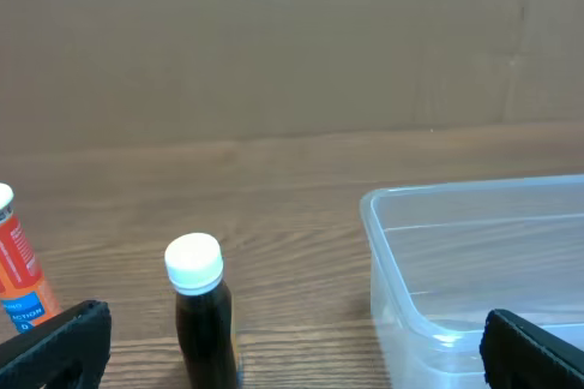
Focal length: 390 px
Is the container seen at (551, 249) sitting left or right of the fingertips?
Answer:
Right, I think.
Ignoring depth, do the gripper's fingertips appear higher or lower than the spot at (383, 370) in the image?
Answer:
In the image, the gripper's fingertips appear higher than the spot at (383, 370).
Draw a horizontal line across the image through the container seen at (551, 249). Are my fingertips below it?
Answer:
Yes.
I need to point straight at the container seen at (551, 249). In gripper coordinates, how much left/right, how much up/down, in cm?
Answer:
It's 20.5 centimeters right and 11.0 centimeters down.
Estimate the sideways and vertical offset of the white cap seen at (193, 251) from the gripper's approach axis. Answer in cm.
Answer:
You'd move 5.3 centimeters left and 5.0 centimeters down.
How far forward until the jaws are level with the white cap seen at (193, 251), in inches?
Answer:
Roughly 3.9 inches ahead of the tips.
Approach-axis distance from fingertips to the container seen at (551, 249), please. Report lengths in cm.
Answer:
The container seen at (551, 249) is 18.6 centimeters ahead.
